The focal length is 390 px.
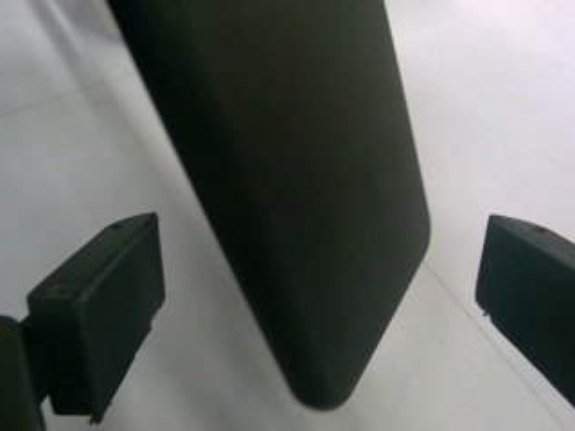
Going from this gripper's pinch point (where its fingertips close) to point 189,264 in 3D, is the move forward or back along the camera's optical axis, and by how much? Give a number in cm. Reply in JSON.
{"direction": "forward", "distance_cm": 7.5}

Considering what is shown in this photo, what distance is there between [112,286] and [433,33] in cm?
30.3

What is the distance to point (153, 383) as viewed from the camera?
0.161 meters

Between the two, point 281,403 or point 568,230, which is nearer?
point 281,403

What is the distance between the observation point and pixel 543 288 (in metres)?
0.080

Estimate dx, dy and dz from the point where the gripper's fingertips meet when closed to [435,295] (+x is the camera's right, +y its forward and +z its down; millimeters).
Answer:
(65, 79, 31)

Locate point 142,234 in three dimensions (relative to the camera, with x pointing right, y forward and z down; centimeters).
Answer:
(-3.3, 8.8, 0.4)

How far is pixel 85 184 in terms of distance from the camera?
0.202 m

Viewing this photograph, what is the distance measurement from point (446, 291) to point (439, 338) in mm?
24

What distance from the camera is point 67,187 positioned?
200 millimetres

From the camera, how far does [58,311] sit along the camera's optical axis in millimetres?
63

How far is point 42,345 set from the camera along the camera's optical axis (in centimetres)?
6.4

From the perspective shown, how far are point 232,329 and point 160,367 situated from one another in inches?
1.33

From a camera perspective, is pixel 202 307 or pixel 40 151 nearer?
pixel 202 307

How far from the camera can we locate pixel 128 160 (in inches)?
8.33

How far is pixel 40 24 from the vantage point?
0.255m

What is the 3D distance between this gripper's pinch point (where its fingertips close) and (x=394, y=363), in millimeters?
93

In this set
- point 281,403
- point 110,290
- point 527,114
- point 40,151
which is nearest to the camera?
point 110,290

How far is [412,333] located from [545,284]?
0.110m

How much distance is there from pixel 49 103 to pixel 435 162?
0.755ft

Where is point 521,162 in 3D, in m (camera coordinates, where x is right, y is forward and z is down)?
(0.144, 0.240, -0.032)

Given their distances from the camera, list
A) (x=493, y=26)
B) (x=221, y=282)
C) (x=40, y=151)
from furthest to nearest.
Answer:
1. (x=493, y=26)
2. (x=40, y=151)
3. (x=221, y=282)

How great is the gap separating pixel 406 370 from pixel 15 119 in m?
0.245

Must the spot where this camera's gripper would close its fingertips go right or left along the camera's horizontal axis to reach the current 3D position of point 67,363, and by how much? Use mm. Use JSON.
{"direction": "left", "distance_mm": 45}

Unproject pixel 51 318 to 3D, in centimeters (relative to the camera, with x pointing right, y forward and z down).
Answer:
(-3.9, 6.3, 1.7)

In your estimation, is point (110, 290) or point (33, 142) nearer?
point (110, 290)

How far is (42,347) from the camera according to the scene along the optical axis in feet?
0.209
